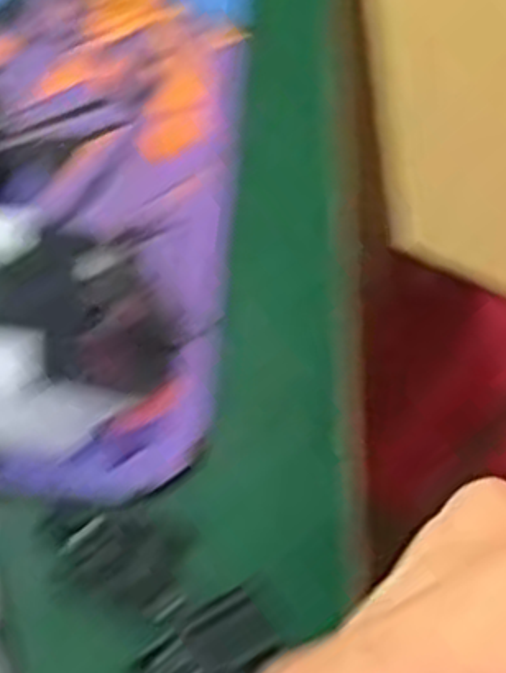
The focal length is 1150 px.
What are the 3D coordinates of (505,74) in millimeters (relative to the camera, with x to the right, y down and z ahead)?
(114, -119, 522)

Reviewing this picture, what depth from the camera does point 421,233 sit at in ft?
1.715

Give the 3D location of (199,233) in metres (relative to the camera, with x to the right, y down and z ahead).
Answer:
(-0.018, -0.034, 0.381)

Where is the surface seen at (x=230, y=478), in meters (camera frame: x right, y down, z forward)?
(-0.007, 0.043, 0.356)

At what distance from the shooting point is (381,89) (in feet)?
1.730

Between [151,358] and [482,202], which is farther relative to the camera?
[482,202]

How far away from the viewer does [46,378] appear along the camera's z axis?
329 mm

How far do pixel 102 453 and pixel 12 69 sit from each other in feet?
0.480

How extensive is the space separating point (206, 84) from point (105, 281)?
3.72 inches

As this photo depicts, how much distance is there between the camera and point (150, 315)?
362mm

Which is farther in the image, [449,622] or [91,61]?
[91,61]

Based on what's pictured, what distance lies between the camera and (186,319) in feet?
1.212

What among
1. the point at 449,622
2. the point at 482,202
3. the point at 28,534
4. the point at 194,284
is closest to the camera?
the point at 449,622

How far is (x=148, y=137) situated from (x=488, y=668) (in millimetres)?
241

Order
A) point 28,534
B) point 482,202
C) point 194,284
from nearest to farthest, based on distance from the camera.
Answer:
point 28,534 < point 194,284 < point 482,202

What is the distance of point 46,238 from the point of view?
1.123 feet

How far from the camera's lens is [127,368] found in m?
0.349

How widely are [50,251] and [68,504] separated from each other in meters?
0.074

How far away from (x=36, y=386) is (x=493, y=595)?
163 millimetres

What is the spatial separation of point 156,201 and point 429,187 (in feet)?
0.592

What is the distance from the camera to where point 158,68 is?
0.409m

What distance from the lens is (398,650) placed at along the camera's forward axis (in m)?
0.205
